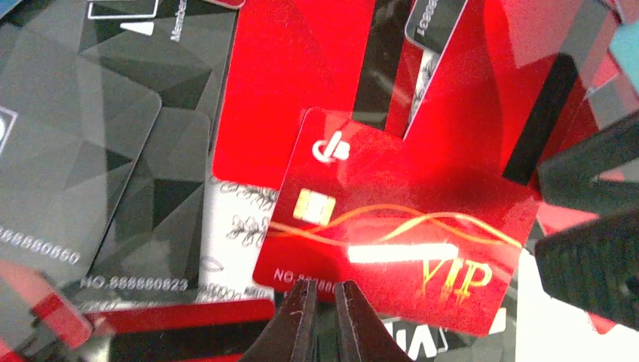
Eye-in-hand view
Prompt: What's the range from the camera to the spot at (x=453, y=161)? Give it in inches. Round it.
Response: The spot at (x=453, y=161) sits about 4 in away.

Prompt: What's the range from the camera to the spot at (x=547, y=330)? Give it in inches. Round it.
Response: The spot at (x=547, y=330) sits about 5 in away.

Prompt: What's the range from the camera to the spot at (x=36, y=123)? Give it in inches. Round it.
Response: The spot at (x=36, y=123) sits about 3 in away.

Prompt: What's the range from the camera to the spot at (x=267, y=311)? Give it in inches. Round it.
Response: The spot at (x=267, y=311) sits about 4 in away.

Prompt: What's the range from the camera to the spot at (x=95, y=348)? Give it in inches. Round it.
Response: The spot at (x=95, y=348) sits about 4 in away.

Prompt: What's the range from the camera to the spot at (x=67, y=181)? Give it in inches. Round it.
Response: The spot at (x=67, y=181) sits about 3 in away.

